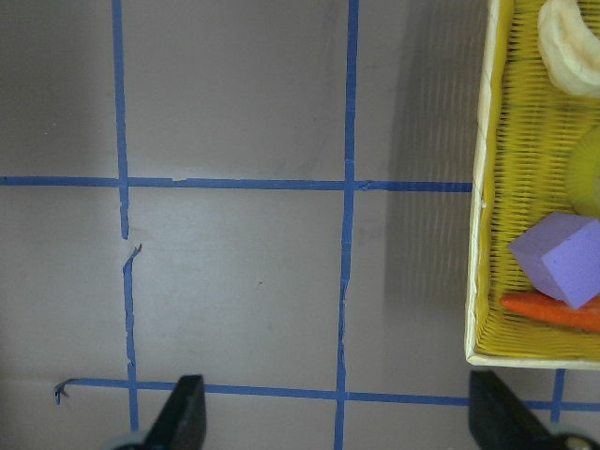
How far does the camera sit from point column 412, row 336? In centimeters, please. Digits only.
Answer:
47.6
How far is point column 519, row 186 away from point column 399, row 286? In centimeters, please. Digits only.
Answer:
15.7
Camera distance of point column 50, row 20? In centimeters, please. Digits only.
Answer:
45.1
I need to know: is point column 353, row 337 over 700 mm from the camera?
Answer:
No
